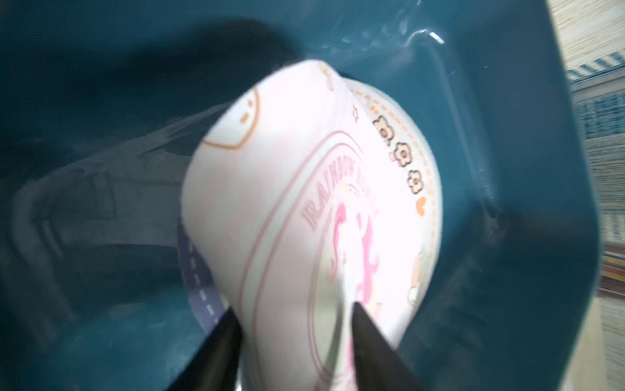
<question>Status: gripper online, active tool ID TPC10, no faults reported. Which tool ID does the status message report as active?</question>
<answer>TPC10</answer>
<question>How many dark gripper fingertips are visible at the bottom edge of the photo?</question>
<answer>Two</answer>
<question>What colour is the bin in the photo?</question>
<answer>The bin is dark teal blue.</answer>
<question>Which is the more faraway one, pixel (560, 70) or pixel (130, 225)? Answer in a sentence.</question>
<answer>Of pixel (560, 70) and pixel (130, 225), the one farther from the camera is pixel (560, 70).</answer>
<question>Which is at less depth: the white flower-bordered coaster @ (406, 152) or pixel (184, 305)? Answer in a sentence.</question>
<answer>From the camera's viewpoint, the closer of the white flower-bordered coaster @ (406, 152) and pixel (184, 305) is pixel (184, 305).</answer>
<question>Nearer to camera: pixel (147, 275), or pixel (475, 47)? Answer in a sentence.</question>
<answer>Comparing pixel (147, 275) and pixel (475, 47), the smaller distance from the camera belongs to pixel (147, 275).</answer>
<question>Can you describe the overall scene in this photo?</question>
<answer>A bent, pale item with a printed cartoon design sits in a bin, close to the camera. Dark gripper tips reach in from the bottom edge, and some striped or patterned material is visible outside the bin on the right.</answer>
